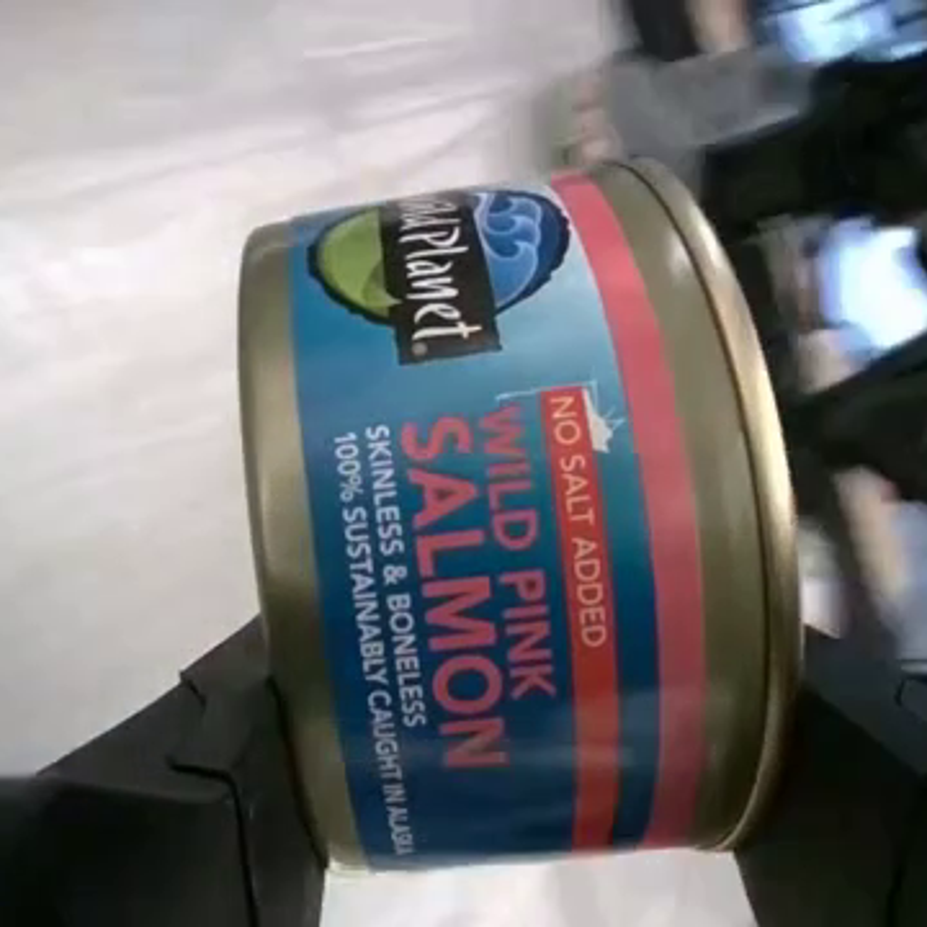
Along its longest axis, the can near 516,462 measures 66 millimeters.
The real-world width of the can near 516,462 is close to 46 millimeters.
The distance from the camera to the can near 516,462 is 70 millimeters.
